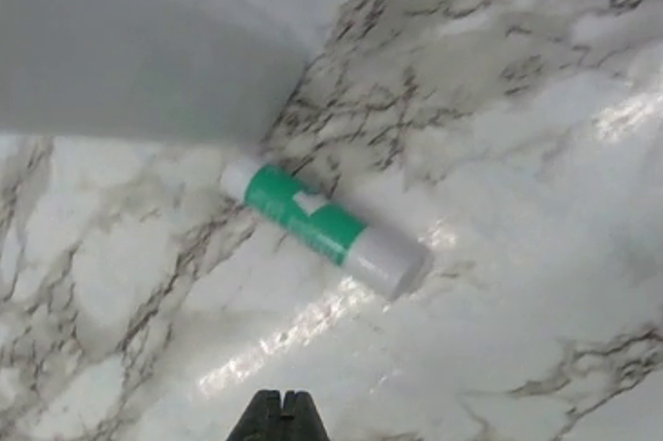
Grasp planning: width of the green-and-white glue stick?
1.9 cm

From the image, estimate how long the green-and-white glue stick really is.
8.5 cm

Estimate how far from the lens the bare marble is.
23.3 cm

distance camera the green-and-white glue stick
26.1 cm

